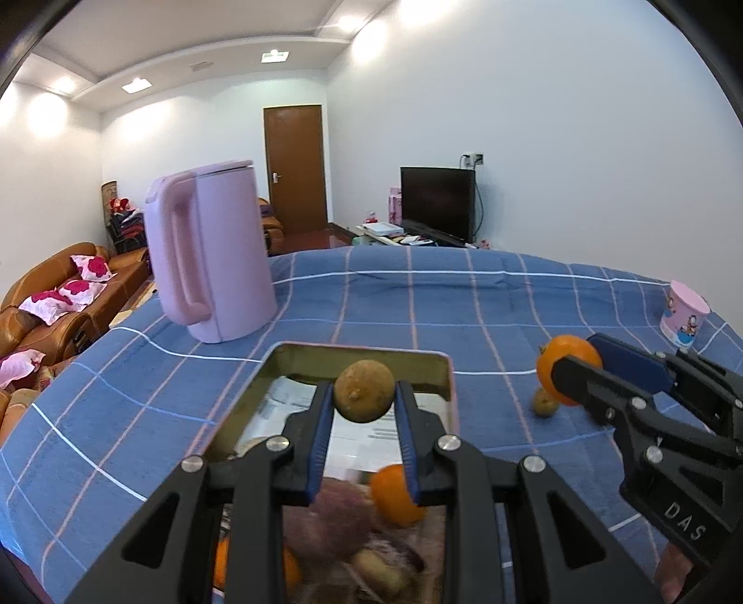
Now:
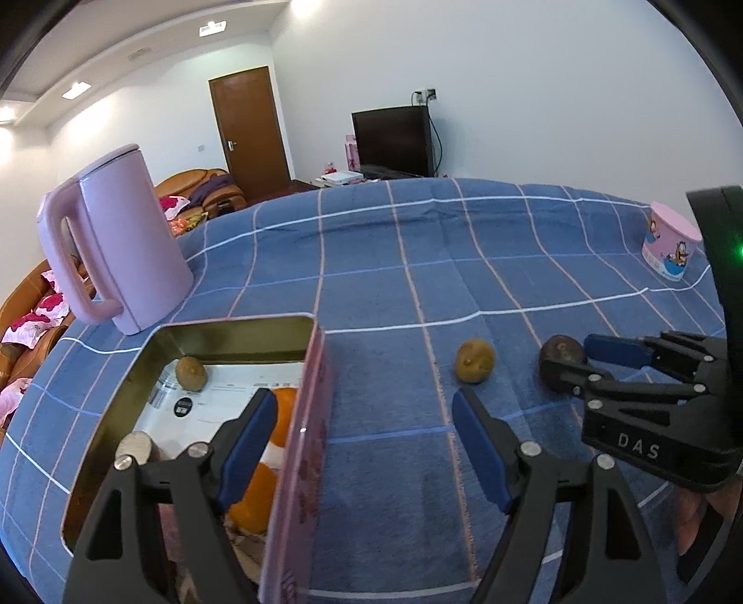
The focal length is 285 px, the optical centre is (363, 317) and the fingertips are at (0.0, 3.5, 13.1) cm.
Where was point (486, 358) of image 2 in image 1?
[556, 399]
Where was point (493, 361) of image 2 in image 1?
[558, 402]
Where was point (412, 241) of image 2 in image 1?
[485, 305]
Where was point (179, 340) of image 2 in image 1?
[294, 358]
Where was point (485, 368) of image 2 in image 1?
[555, 405]
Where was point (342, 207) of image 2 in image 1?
[428, 267]
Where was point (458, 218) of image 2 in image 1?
[521, 289]
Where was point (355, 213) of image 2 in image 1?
[439, 273]
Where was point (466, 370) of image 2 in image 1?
[543, 406]
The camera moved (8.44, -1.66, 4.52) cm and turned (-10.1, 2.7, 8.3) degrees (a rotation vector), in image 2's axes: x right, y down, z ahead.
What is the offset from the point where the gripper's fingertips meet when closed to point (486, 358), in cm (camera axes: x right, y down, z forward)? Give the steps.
Same point in image 1: (556, 399)
Lens distortion: too large to triangulate
Estimated depth ~ 16.5 cm
Right of the camera ~ 7.7 cm
Down from the camera ~ 2.5 cm
From the fingertips = (right, down, depth) - fingertips = (7.7, 2.5, 16.5) - (0.0, 3.5, 13.1) = (7.7, -1.0, 3.4) cm
Between the fingers? no
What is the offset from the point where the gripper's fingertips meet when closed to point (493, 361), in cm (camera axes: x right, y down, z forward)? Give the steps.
Same point in image 1: (558, 402)
Lens distortion: too large to triangulate
Estimated depth ~ 16.7 cm
Right of the camera ~ 8.3 cm
Down from the camera ~ 2.8 cm
From the fingertips = (right, down, depth) - fingertips = (8.3, 2.8, 16.7) - (0.0, 3.5, 13.1) = (8.3, -0.7, 3.6) cm
Between the fingers? no
